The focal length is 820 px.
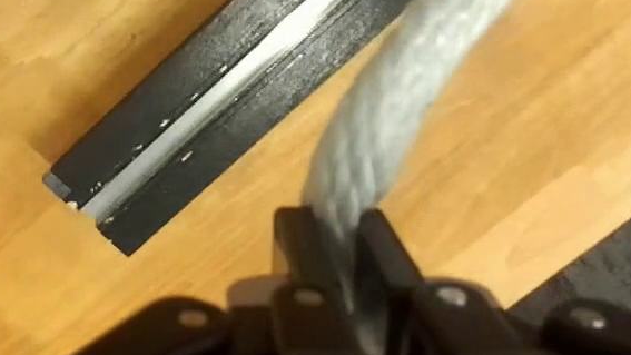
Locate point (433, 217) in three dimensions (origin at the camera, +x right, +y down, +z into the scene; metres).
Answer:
(0.080, 0.028, 0.587)

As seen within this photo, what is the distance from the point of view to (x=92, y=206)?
444mm

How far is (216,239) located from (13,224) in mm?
133

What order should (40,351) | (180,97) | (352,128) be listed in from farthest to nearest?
(40,351) > (180,97) > (352,128)

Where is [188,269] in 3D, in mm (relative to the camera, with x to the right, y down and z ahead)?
(-86, 63, 545)

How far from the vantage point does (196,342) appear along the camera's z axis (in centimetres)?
11.3

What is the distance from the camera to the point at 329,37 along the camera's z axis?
1.463 ft

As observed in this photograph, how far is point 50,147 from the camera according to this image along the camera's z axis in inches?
18.89

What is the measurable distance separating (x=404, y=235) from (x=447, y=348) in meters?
0.47

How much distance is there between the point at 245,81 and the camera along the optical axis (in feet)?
1.45

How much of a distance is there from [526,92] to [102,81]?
0.28 m

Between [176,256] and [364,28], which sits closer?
[364,28]

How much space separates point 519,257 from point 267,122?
0.851ft

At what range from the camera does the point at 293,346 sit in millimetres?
114

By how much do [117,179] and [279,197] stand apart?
0.434 feet

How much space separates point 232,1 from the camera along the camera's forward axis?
1.421ft

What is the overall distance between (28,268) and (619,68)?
412 mm

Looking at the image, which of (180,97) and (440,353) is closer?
(440,353)

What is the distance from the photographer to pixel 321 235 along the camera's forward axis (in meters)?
0.16

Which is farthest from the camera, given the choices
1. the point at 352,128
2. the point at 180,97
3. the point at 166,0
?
the point at 166,0

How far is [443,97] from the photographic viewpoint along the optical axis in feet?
1.80

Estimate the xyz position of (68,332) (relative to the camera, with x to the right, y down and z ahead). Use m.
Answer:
(-0.168, 0.106, 0.538)

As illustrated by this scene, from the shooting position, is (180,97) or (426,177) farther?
(426,177)
